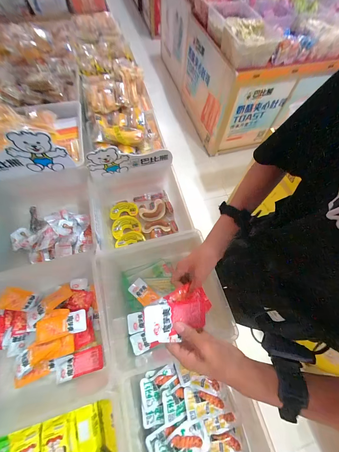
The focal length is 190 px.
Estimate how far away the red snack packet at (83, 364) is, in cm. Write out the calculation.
Edges: (56, 372), (103, 355)
Physical size ~ 12.8 cm
Apparent size = sqrt((103 - 56)**2 + (372 - 355)**2) = 50 px
Distance from the camera = focal length * physical size / apparent size = 190 * 12.8 / 50 = 48.6 cm
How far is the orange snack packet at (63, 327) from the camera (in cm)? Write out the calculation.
Edges: (35, 331), (86, 315)
Physical size ~ 13.8 cm
Apparent size = sqrt((86 - 35)**2 + (331 - 315)**2) = 53 px
Distance from the camera = focal length * physical size / apparent size = 190 * 13.8 / 53 = 49.5 cm
